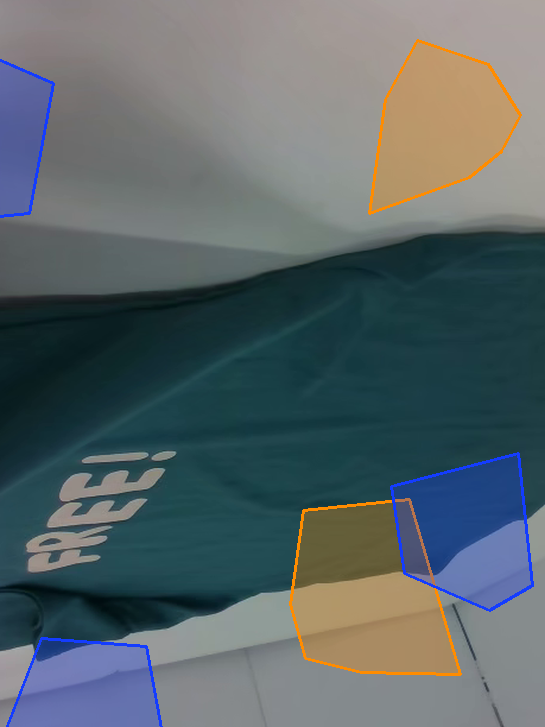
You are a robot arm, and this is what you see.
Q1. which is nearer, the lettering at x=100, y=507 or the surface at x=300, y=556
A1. lettering at x=100, y=507

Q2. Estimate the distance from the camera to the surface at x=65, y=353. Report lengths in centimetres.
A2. 25.2

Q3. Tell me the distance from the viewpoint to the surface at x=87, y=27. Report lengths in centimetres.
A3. 16.9

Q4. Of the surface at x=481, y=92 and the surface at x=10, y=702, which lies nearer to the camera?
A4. surface at x=481, y=92

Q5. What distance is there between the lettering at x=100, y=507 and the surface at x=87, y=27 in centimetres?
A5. 30.1

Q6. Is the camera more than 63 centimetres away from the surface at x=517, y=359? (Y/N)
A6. N

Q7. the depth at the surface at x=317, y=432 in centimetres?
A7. 41.2

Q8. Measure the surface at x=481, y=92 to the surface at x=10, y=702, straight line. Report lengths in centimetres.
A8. 85.9

